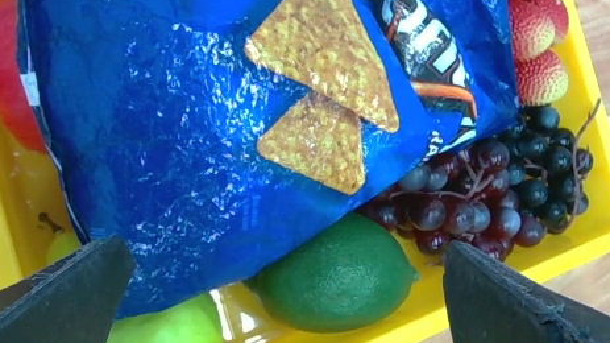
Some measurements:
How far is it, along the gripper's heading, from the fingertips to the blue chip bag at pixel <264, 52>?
89 mm or so.
